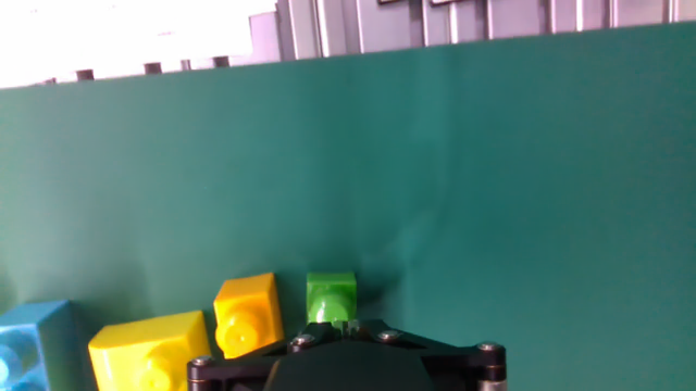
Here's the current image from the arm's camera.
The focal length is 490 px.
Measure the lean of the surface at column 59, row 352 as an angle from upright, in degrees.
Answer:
2 degrees
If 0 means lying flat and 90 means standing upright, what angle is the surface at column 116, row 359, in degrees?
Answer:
8 degrees
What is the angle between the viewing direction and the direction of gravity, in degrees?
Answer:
10 degrees
